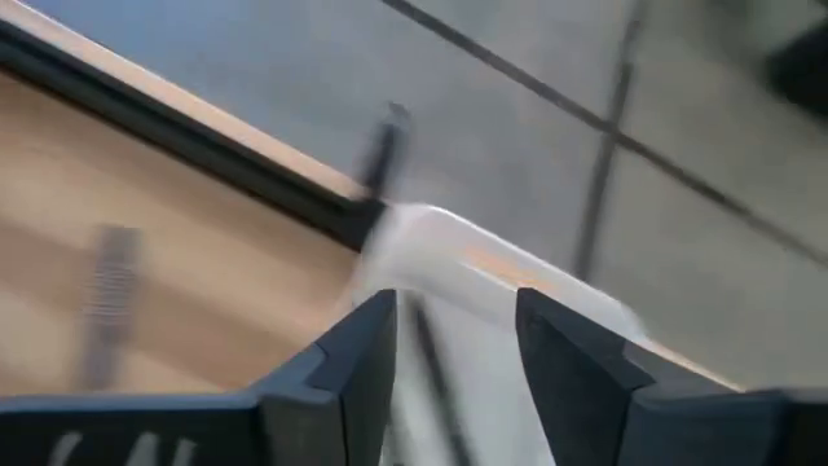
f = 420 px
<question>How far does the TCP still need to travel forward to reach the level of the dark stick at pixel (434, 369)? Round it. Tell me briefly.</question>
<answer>0.11 metres forward.</answer>
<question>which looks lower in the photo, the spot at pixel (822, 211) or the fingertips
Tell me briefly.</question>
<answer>The fingertips are lower in the photo.</answer>
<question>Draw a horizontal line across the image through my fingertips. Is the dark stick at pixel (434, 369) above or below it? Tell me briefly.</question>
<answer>In the image, the dark stick at pixel (434, 369) is below the fingertips.</answer>
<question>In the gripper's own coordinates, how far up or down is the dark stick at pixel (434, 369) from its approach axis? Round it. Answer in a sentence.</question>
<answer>Move the gripper 0.10 metres down.</answer>
